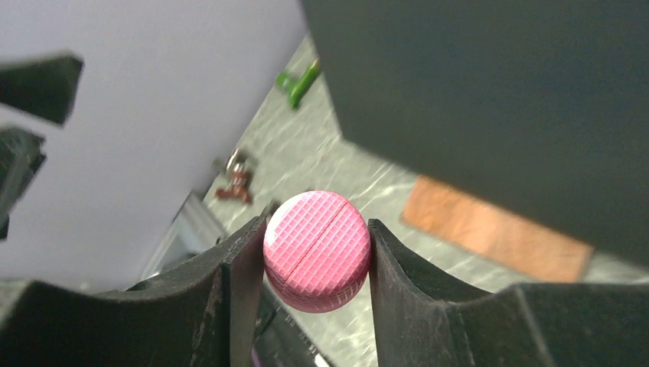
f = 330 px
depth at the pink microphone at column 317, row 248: 12 cm
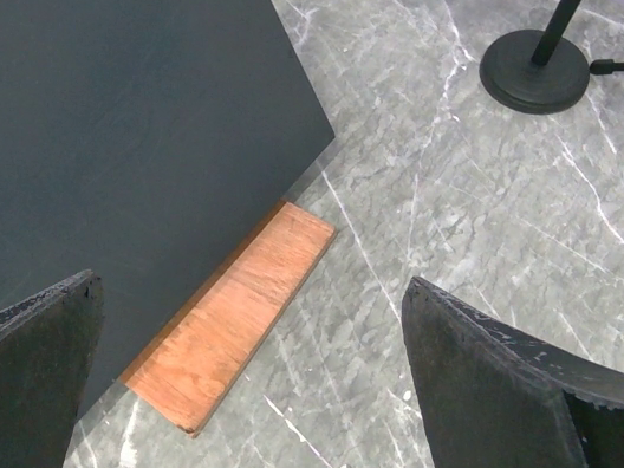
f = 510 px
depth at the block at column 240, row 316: 45 cm
